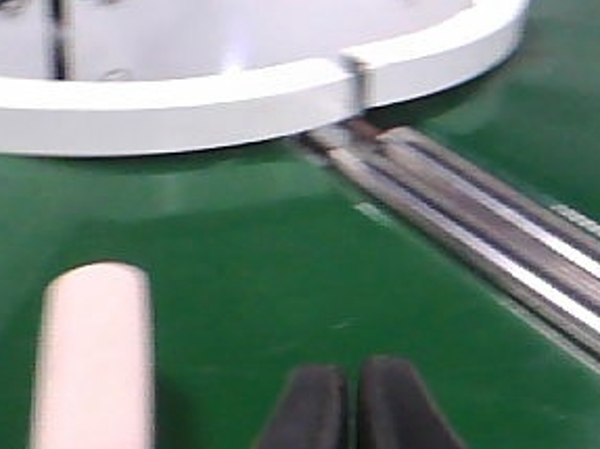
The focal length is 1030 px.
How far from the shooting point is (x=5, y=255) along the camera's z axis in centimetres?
54.7

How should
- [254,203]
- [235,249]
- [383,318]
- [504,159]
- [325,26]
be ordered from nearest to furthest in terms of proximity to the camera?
1. [383,318]
2. [235,249]
3. [254,203]
4. [504,159]
5. [325,26]

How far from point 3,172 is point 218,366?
0.22 m

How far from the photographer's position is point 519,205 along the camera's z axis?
62.0 centimetres

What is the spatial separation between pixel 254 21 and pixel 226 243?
0.63 m

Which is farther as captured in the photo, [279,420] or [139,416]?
[139,416]

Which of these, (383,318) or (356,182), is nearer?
(383,318)

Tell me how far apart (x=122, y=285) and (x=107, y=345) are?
39 millimetres

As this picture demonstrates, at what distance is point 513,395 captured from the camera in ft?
1.52

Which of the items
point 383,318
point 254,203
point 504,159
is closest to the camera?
point 383,318

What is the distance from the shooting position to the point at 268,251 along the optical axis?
22.10 inches

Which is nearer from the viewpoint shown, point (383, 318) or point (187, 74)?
point (383, 318)

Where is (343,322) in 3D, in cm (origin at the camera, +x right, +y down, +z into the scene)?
(2.2, 4.8, 50.7)

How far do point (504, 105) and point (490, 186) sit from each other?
135mm

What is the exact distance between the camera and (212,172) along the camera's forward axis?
2.091 ft

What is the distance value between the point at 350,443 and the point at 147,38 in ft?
3.62

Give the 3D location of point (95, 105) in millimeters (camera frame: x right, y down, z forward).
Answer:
(-123, -72, 627)

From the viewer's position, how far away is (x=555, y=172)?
66.6 centimetres

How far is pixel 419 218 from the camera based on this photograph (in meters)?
0.60

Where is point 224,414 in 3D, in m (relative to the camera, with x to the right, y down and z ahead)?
(-0.032, 0.081, 0.446)

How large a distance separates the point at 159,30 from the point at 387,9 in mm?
267

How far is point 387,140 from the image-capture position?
2.250 ft

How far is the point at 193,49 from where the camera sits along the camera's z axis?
1.17 meters
